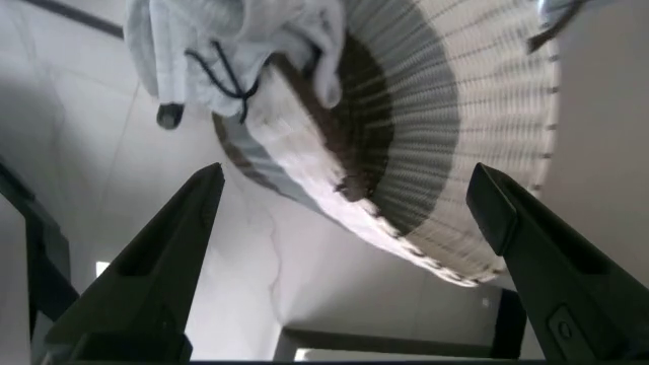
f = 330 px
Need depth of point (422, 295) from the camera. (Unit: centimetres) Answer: 94.2
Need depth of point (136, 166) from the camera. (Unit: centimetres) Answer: 60.3
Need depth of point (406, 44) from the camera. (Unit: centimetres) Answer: 54.3
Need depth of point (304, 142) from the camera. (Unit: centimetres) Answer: 28.6
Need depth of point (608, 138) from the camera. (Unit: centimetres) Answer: 79.3
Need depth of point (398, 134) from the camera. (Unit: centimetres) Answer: 64.4
